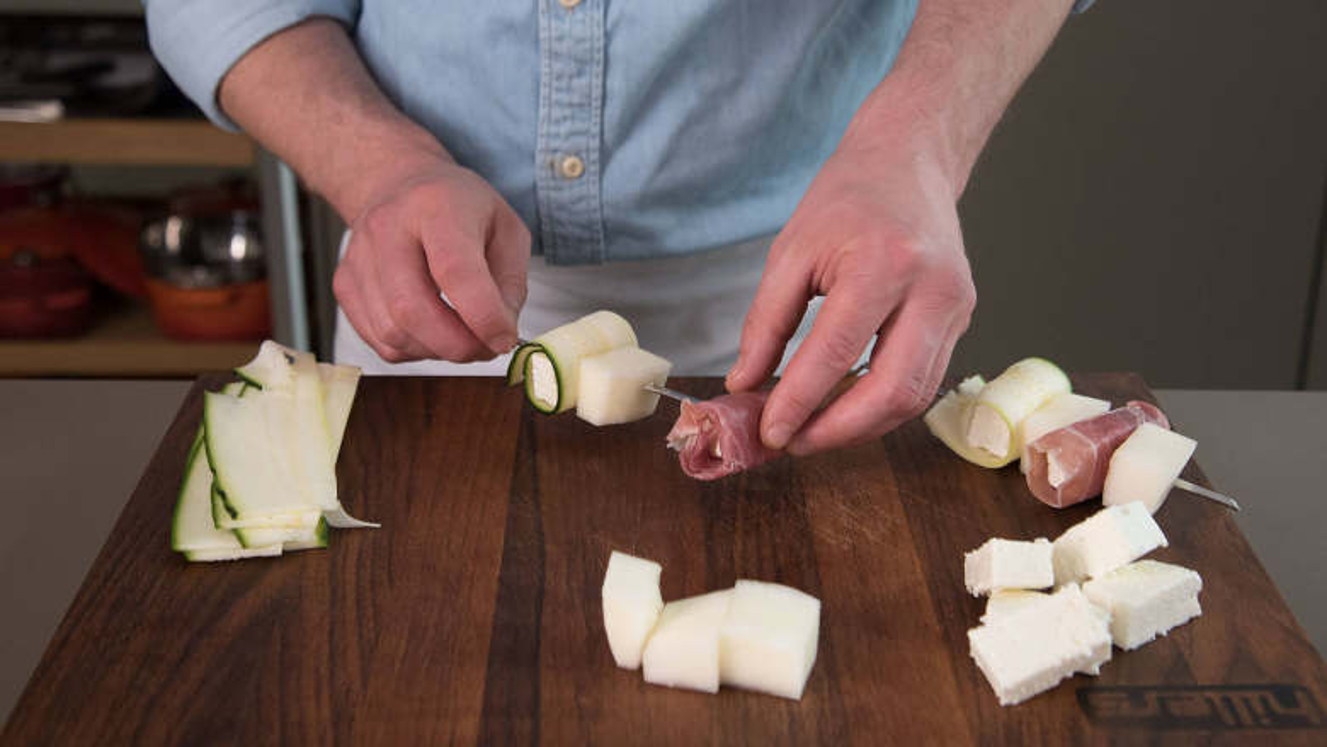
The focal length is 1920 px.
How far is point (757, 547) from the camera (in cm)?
81.2
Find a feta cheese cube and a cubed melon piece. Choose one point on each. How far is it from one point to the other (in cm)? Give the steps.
Feta cheese cube: at (1042, 645), depth ≈ 72.7 cm
Cubed melon piece: at (769, 638), depth ≈ 71.7 cm
Gap in the image plane ≈ 10.4 cm
Depth gap = 72.7 − 71.7 = 1.0 cm
Straight-line distance = √(gap in the image plane² + depth gap²) = √(10.4² + 1.0²) = 10.4 cm
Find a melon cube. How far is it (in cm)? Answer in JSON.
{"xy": [630, 606], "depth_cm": 72.9}
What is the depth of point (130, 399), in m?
0.98
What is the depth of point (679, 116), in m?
0.96
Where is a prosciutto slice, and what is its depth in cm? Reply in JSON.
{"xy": [1082, 453], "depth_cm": 83.0}
